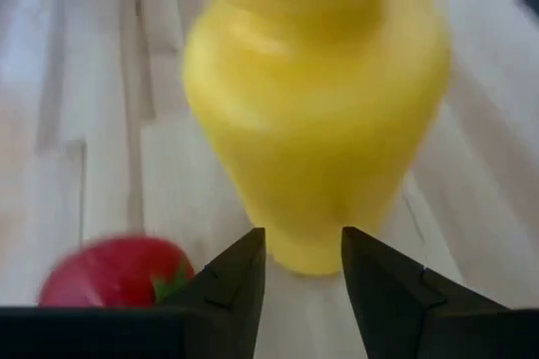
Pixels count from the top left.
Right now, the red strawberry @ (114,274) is 9.1 centimeters from the gripper tips.
